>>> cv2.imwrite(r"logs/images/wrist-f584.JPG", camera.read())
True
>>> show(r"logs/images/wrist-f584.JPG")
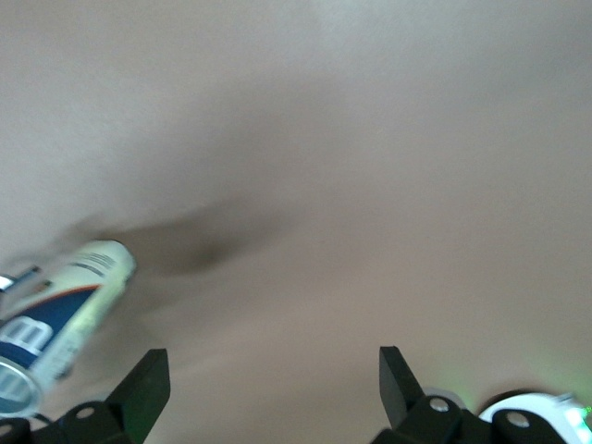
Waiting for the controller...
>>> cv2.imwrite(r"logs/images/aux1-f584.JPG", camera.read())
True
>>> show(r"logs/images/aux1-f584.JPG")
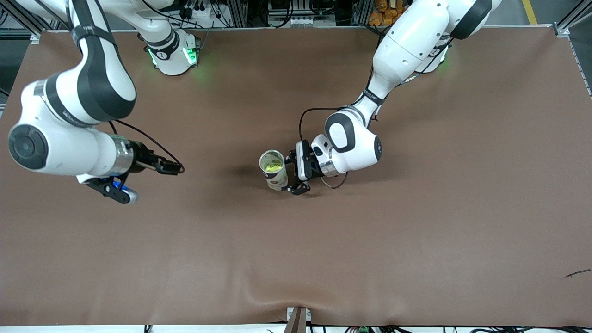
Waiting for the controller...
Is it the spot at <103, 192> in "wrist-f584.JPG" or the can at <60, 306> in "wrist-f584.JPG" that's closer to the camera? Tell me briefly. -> I'd say the can at <60, 306> in "wrist-f584.JPG".
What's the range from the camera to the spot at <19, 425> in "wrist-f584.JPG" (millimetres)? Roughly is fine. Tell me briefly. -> Somewhere near 97 mm.
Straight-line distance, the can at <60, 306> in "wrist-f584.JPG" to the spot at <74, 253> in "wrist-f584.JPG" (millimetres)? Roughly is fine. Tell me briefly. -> My estimate is 107 mm.
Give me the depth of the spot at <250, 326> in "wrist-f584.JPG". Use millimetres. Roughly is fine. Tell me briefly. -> Somewhere near 531 mm.
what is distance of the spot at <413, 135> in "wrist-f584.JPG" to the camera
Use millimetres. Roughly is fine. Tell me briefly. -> The spot at <413, 135> in "wrist-f584.JPG" sits about 406 mm away.
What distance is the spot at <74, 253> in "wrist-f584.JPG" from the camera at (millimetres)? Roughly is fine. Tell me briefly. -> The depth is 437 mm.
